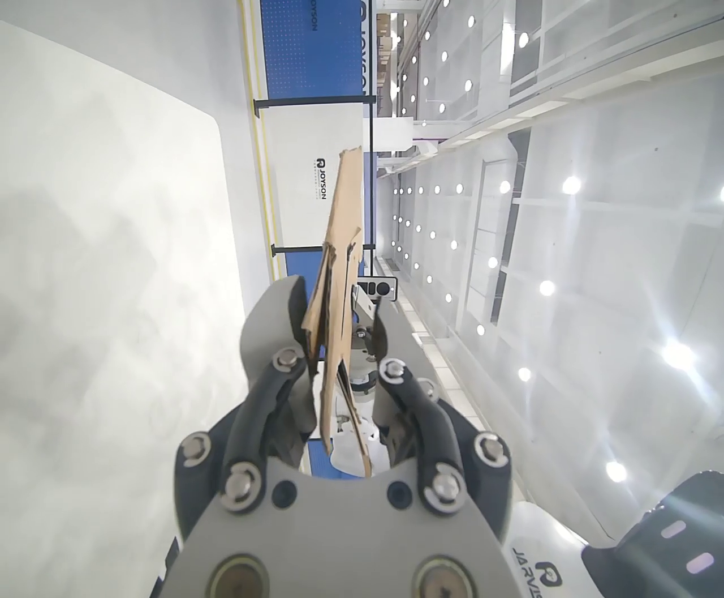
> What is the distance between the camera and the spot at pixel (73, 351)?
234 mm
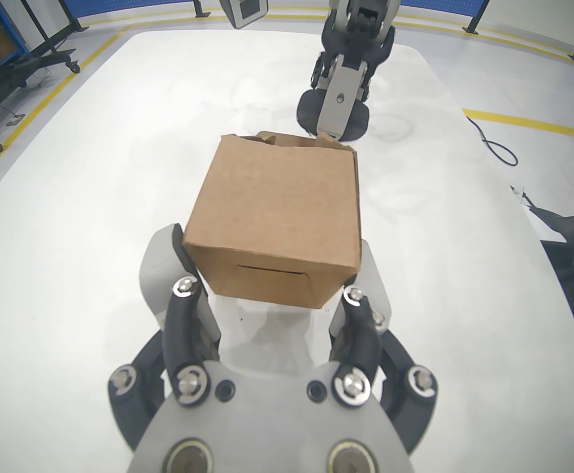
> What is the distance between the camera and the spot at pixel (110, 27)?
2185 mm
